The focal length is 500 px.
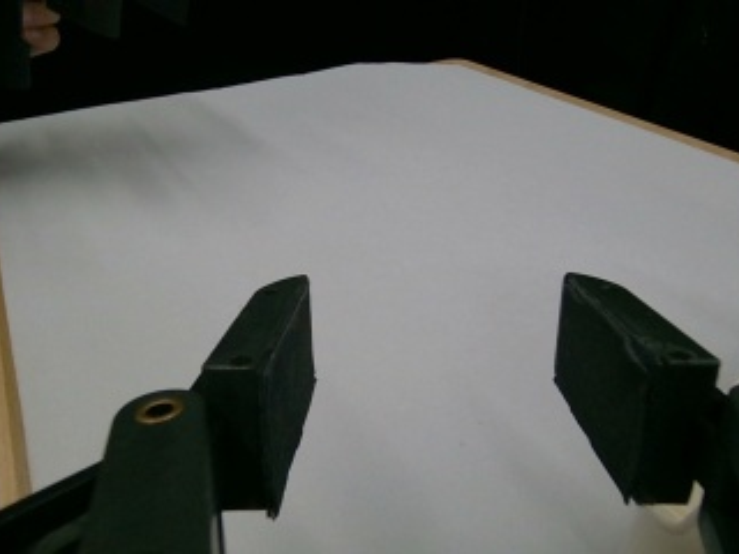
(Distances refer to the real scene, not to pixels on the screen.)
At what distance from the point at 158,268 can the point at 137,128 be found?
226mm

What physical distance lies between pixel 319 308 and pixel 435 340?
6.3 cm

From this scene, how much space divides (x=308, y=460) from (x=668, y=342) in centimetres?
15.2

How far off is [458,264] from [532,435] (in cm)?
11.8

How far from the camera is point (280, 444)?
0.077 m

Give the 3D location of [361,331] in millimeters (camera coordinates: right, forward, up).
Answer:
(-4, 248, -27)

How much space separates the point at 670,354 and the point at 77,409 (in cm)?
22.4

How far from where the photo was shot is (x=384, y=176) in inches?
15.04

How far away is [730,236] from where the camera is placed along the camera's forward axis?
12.29 inches

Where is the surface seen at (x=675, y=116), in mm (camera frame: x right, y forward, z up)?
(998, 1580, 524)

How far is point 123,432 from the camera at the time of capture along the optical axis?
62 mm

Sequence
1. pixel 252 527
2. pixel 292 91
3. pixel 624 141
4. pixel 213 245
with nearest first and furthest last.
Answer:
pixel 252 527
pixel 213 245
pixel 624 141
pixel 292 91

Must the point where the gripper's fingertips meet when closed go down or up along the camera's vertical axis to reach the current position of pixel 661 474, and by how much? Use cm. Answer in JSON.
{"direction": "down", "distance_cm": 2.2}

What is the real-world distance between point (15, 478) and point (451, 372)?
0.175 m

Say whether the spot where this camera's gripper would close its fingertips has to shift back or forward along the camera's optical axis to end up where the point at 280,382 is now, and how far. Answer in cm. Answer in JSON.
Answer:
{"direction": "back", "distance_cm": 3.6}

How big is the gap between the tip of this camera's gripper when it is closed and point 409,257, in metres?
0.187

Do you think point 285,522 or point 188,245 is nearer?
point 285,522

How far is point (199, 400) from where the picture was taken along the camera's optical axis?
6.8 centimetres

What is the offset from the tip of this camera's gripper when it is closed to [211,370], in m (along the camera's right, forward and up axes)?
(-0.036, -0.042, -0.006)

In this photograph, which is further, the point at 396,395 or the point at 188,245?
the point at 188,245

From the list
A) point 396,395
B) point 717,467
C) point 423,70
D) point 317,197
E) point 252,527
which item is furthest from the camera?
point 423,70

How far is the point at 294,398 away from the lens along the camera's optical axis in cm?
8.4

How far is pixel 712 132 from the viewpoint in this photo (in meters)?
1.891

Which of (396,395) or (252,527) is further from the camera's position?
(396,395)

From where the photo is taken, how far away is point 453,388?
0.717ft

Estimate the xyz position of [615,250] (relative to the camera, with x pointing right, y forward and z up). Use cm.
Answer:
(15.2, 30.2, 1.6)

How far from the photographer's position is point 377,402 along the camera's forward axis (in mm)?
214
